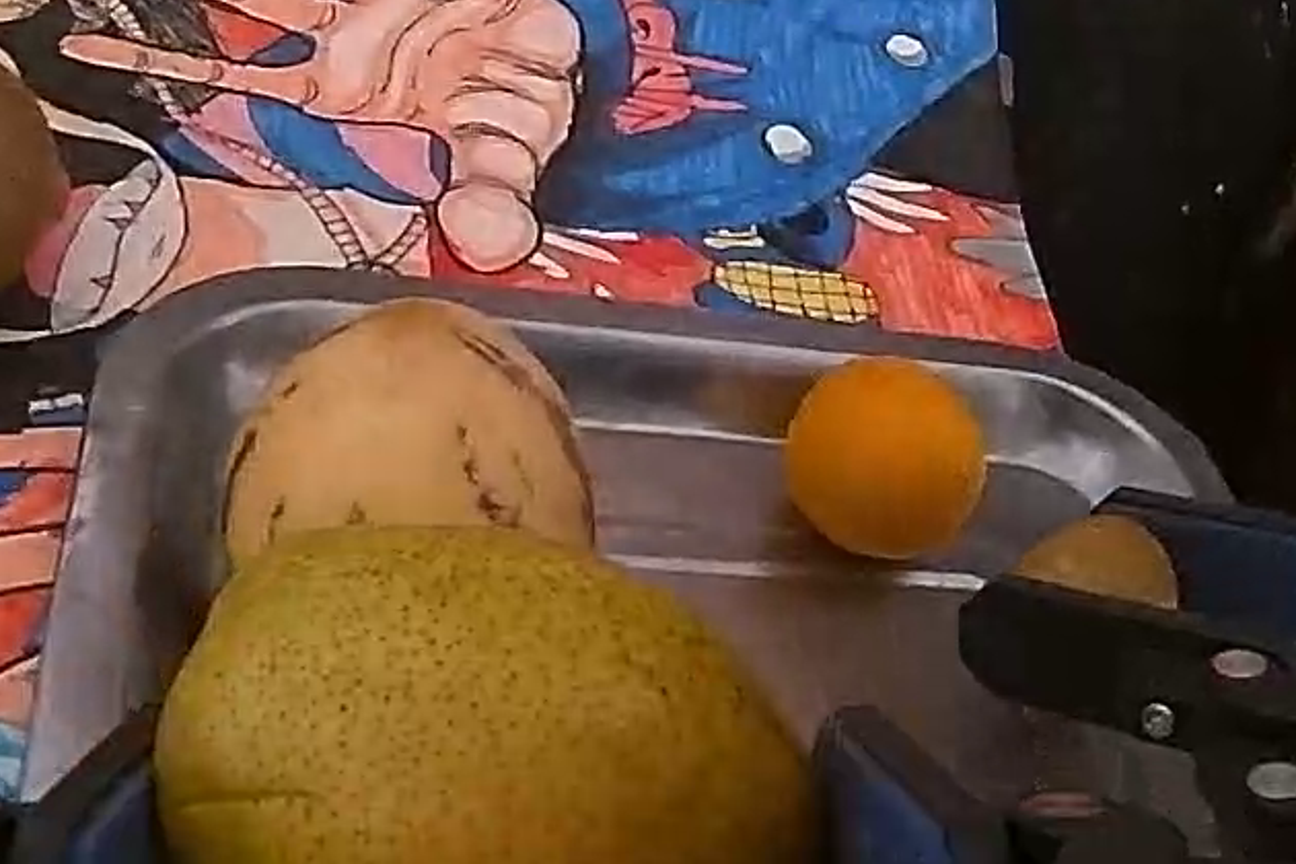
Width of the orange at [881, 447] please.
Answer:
3.3cm
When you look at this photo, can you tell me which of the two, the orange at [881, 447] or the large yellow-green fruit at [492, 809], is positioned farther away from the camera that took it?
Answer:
the orange
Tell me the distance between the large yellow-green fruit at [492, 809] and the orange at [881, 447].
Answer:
13.7cm
